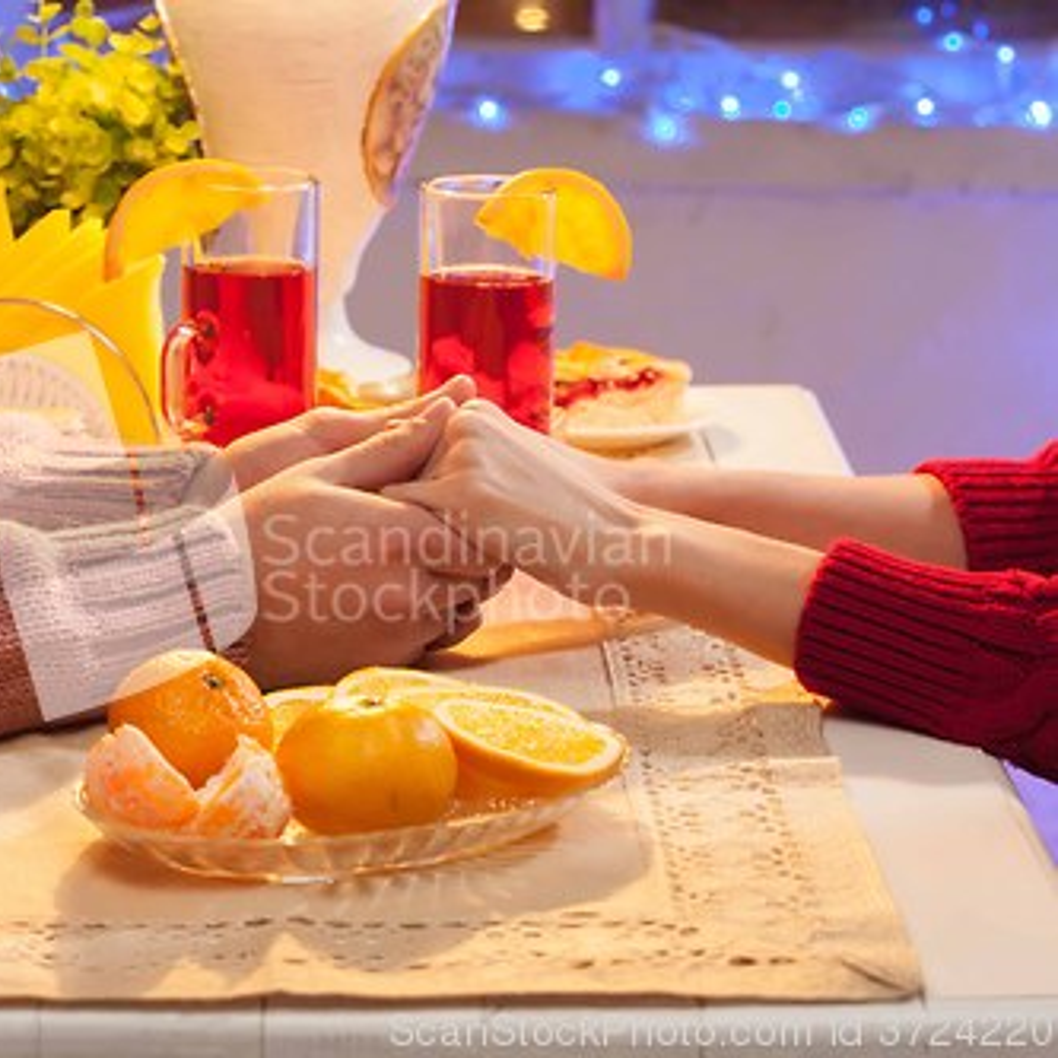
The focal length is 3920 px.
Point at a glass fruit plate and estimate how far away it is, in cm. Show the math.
Pixel: (338, 849)
Endpoints: (115, 843), (586, 792)
Size in pixels = sqrt((586 - 115)^2 + (843 - 792)^2) = 474 px
Real size ≈ 17.7 cm
Depth = focal length * real size / size in pixels = 3920 * 17.7 / 474 = 146.4 cm
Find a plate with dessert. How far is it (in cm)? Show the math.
Pixel: (328, 773)
Endpoints: (87, 773), (621, 767)
Size in pixels = sqrt((621 - 87)^2 + (773 - 767)^2) = 534 px
Real size ≈ 20.4 cm
Depth = focal length * real size / size in pixels = 3920 * 20.4 / 534 = 149.8 cm
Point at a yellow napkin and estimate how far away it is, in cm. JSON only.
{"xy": [30, 278], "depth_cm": 203.4}
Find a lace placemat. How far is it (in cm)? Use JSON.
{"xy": [484, 926], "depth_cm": 143.4}
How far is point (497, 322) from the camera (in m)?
1.959
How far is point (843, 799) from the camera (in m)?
1.561
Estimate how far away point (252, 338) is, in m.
1.960
